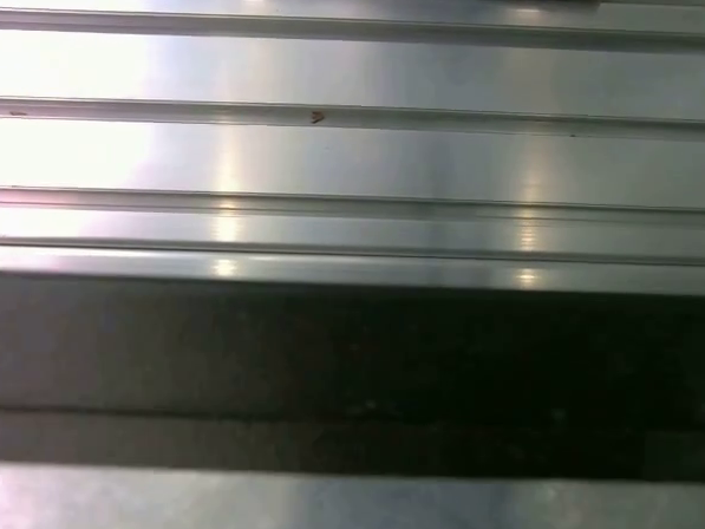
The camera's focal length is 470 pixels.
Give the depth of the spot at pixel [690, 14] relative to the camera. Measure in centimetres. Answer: 20.9 cm
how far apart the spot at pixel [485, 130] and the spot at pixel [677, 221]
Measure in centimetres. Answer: 9.2 cm
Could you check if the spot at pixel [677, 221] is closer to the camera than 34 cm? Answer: yes
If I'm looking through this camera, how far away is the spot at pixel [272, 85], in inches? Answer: 8.2 in
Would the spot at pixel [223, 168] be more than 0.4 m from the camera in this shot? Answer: no
